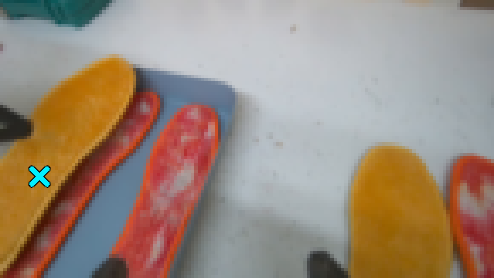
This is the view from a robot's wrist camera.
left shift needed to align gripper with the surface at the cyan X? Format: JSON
{"result": true}

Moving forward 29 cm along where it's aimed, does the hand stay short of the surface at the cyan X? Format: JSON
{"result": false}

